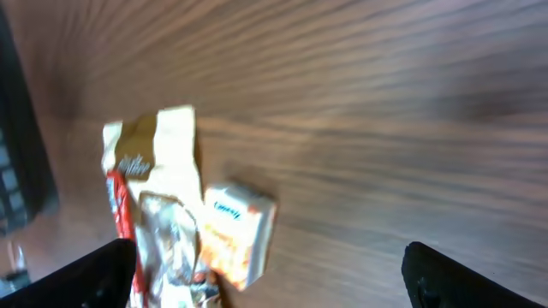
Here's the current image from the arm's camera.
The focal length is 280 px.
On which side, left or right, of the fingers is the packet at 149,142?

left

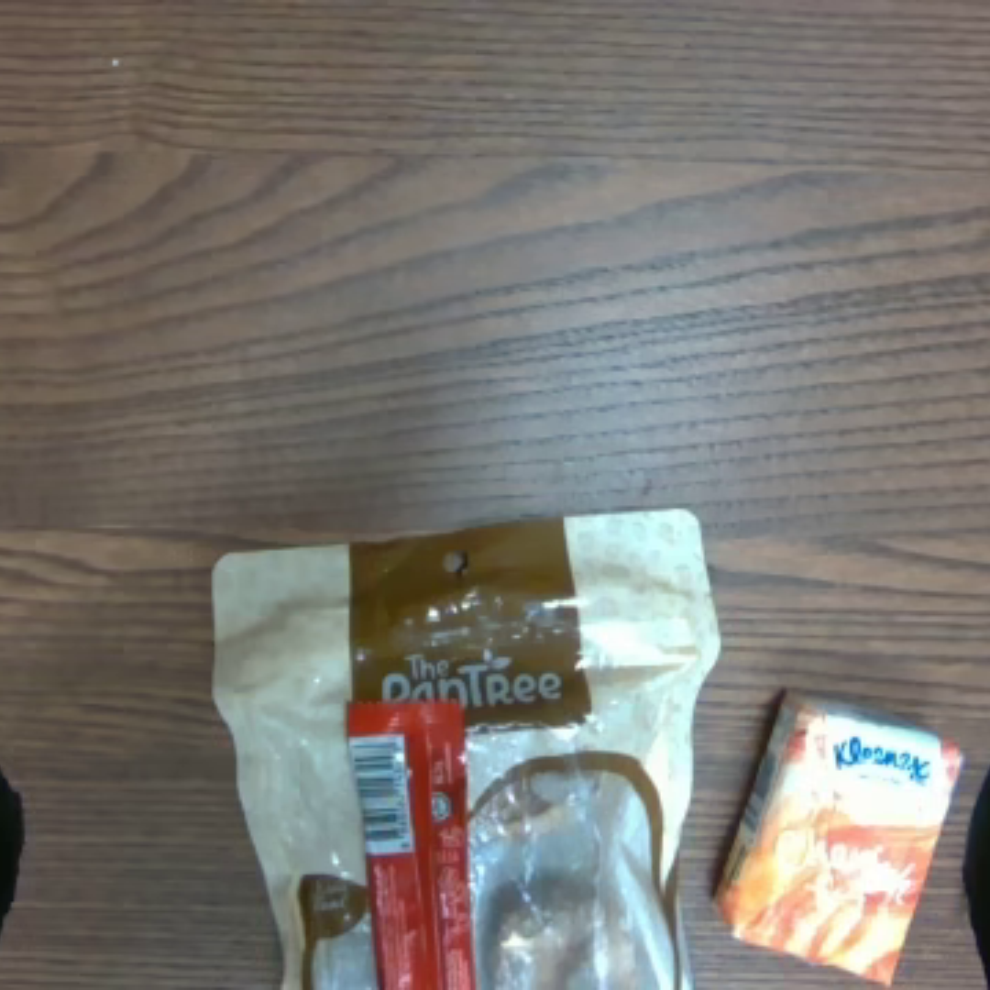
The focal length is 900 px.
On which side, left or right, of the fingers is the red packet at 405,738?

left

